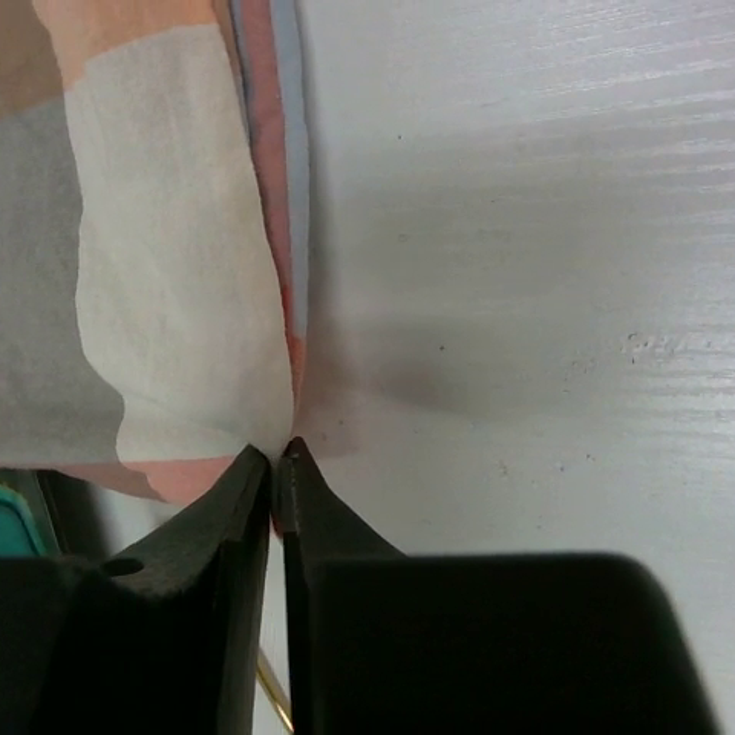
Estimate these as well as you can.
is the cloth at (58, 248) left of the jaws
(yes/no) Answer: yes
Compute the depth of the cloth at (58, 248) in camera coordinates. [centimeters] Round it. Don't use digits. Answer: eighteen centimetres
